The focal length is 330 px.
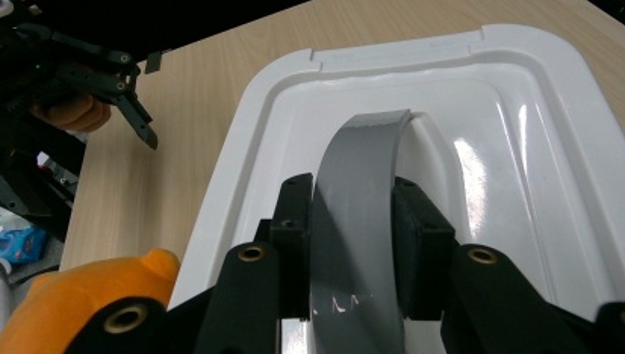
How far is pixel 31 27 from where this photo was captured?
23.4cm

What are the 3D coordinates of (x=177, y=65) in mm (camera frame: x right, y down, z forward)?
(-189, -156, 461)

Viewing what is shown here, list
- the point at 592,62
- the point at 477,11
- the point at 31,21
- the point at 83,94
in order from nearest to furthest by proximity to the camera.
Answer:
the point at 31,21 < the point at 83,94 < the point at 592,62 < the point at 477,11

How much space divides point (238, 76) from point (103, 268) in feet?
0.926

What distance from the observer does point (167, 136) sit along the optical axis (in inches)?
15.16

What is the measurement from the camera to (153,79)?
0.458 m

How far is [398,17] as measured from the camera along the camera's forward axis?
411 millimetres

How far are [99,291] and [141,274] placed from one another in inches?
0.92

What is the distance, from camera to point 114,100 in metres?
0.252

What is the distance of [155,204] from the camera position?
1.094 feet

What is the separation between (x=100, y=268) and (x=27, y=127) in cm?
13.0

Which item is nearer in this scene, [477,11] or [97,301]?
[97,301]

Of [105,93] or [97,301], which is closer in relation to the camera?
[97,301]

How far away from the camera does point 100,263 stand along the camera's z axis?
0.215 meters

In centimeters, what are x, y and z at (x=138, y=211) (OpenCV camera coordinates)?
(-17.7, 3.5, 33.4)

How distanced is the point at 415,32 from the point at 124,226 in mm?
385

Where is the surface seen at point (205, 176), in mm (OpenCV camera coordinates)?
(-111, -1, 339)

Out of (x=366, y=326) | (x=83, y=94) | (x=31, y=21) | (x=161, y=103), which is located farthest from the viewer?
(x=161, y=103)

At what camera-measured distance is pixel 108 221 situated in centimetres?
33.5

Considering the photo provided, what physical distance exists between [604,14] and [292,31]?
1.142ft

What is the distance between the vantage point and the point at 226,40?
1.540 feet

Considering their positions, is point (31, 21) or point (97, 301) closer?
point (97, 301)

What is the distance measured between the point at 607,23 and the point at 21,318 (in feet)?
1.770
